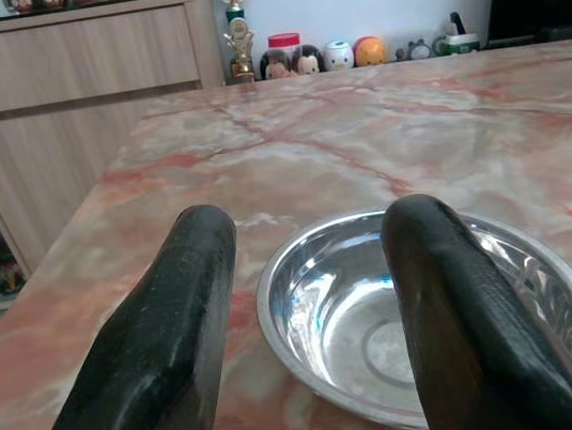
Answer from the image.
Prompt: In terms of depth, which comes first from the camera: the spot at (302, 100) or the spot at (442, 286)?
Response: the spot at (442, 286)

Prompt: Which is farther from the spot the photo was taken from, the spot at (264, 403) or the spot at (121, 270)?
Response: the spot at (121, 270)

Prompt: Depth of the spot at (385, 91) from the viewer?
Response: about 65.8 cm

Prompt: What's the difference between how far the spot at (184, 30) is and how far the spot at (437, 280) is from the camera?
Response: about 78.3 cm

Prompt: Any idea how far the spot at (184, 30) is from the spot at (302, 100)?
Response: about 35.0 cm

